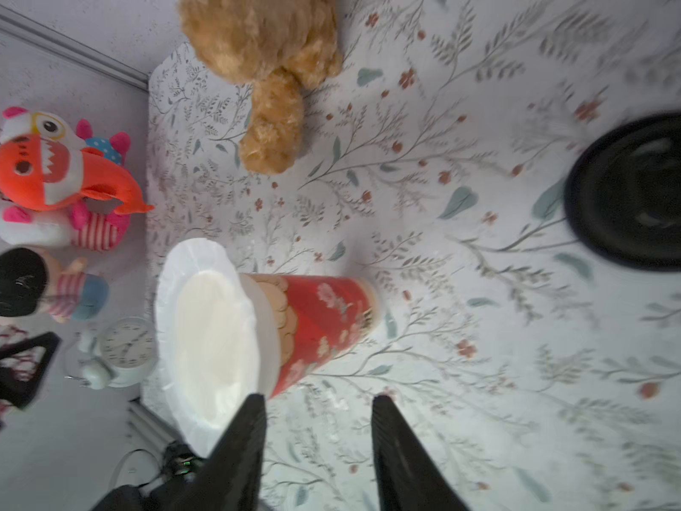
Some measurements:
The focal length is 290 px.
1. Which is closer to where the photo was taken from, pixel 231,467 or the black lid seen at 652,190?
Pixel 231,467.
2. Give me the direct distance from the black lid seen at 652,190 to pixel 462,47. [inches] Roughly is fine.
7in.
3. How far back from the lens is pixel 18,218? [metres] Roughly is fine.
0.44m.
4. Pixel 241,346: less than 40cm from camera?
Yes.
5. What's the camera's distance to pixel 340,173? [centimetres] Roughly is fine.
33cm.
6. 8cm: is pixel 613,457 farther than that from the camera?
Yes.
